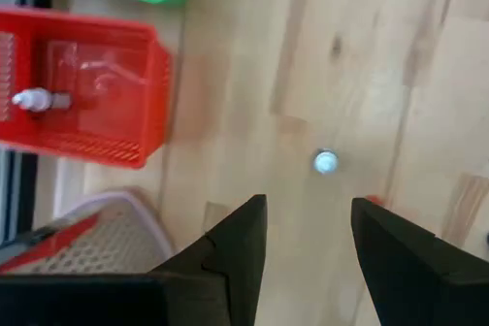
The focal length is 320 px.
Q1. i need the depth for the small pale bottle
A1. Roughly 25.4 cm.

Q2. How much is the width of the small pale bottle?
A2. Roughly 2.1 cm.

